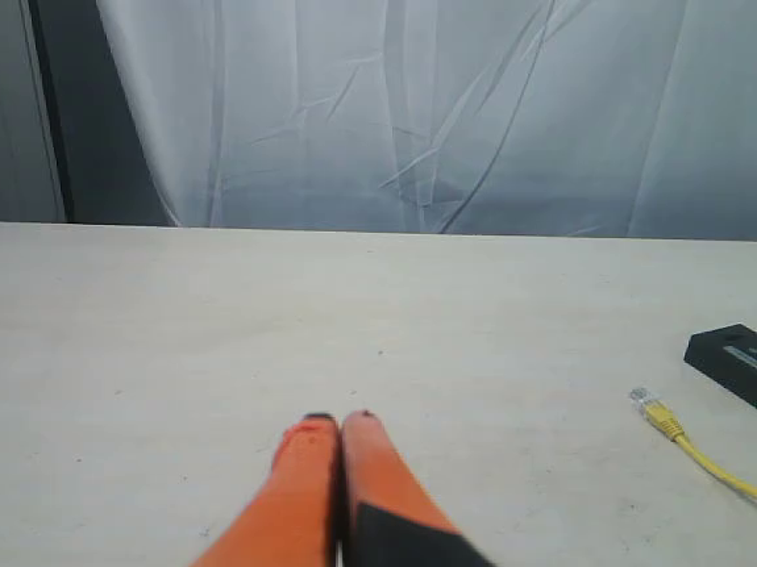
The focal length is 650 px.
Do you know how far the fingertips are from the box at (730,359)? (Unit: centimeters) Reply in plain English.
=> The box at (730,359) is located 45.0 centimeters from the end effector's fingertips.
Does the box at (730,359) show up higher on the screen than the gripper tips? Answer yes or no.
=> Yes.
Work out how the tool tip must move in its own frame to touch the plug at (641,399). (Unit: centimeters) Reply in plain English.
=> The fingertips will meet the plug at (641,399) after a gripper-frame move of 21.4 centimeters right, 16.2 centimeters down and 30.0 centimeters forward.
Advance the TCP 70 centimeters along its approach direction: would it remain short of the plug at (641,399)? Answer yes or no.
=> no
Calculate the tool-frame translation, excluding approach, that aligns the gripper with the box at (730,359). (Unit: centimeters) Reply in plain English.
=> In the gripper's own frame, pointing the fingers straight at the box at (730,359) calls for a shift of 28.2 centimeters right and 14.2 centimeters down.
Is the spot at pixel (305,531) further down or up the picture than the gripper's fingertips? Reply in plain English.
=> In the picture, the spot at pixel (305,531) appears further down.
